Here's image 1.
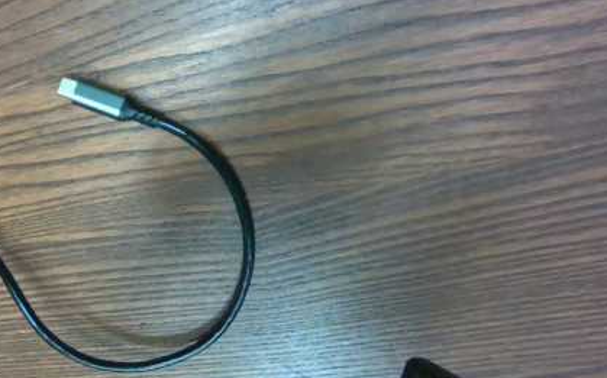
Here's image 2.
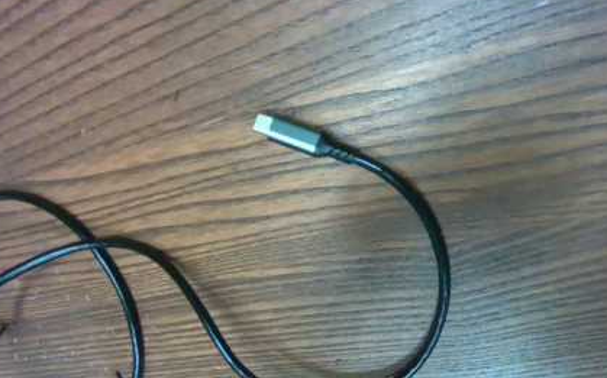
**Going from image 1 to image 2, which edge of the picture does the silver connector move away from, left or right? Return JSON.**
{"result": "left"}

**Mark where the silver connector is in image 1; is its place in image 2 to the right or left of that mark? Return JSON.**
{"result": "right"}

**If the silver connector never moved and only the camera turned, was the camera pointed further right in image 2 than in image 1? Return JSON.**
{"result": "no"}

